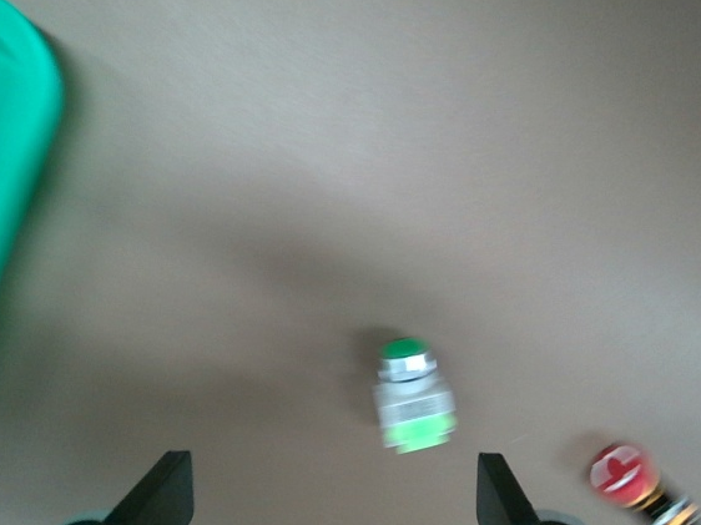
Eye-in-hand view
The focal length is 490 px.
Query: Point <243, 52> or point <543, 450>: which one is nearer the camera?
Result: point <243, 52>
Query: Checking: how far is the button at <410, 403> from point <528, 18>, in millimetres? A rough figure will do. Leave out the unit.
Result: 227
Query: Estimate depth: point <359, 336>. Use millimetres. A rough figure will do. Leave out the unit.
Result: 295
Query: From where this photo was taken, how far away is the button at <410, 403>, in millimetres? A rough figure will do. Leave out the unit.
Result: 284
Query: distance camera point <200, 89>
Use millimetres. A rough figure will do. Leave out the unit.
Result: 258
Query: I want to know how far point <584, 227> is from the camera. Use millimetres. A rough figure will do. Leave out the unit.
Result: 292
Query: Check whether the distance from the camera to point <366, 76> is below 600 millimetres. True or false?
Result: true
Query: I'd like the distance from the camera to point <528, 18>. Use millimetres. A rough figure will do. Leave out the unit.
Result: 264
